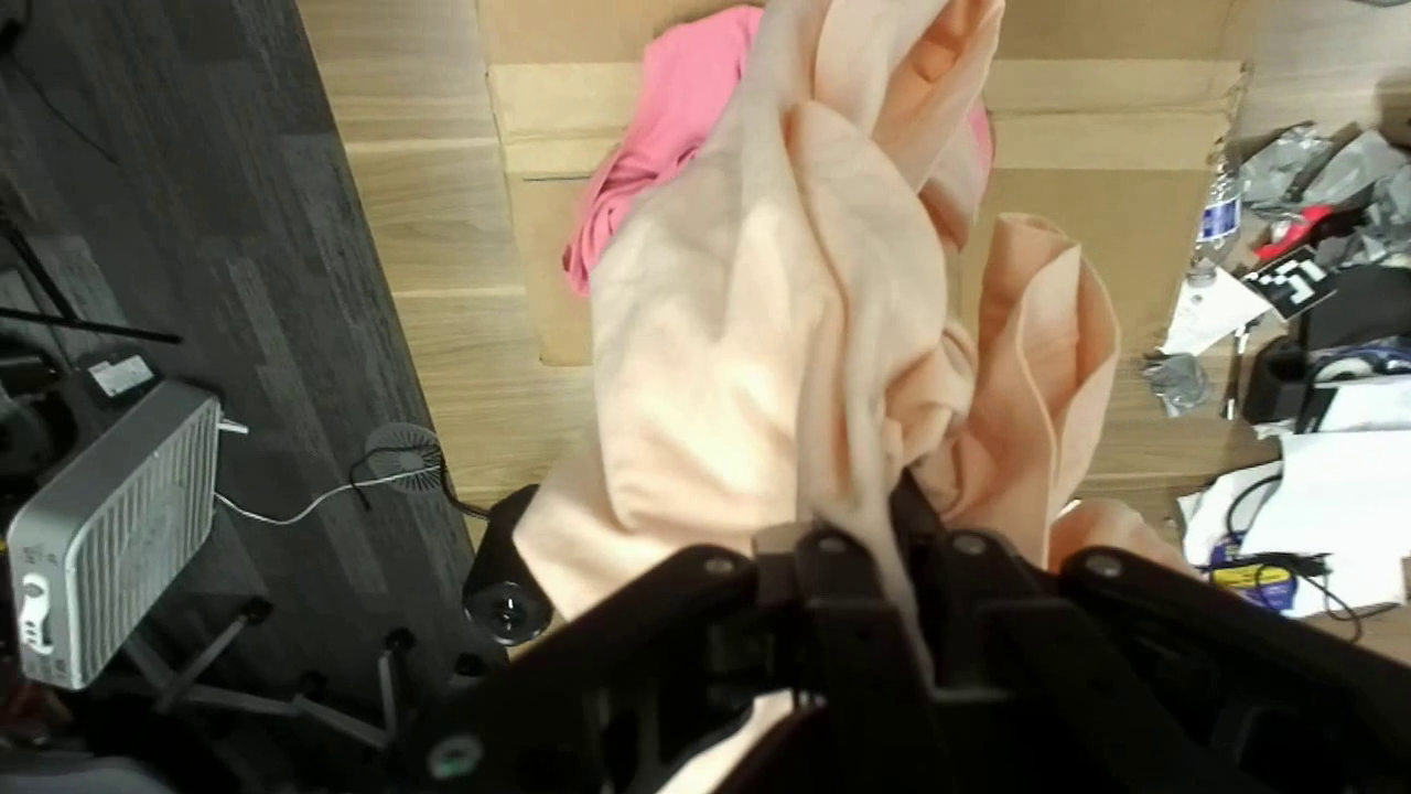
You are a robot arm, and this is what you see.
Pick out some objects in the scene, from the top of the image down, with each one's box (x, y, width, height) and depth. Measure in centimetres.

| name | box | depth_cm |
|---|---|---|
| cardboard sheet | [481, 0, 779, 365] | 50.2 |
| pink cloth | [563, 6, 430, 290] | 49.0 |
| plastic water bottle | [1187, 149, 55, 138] | 74.9 |
| white paper sheet | [1160, 269, 111, 87] | 85.3 |
| gray metal heater | [8, 382, 214, 307] | 168.6 |
| white paper sheet | [1243, 430, 168, 129] | 95.5 |
| white paper sheet | [1177, 461, 230, 158] | 105.6 |

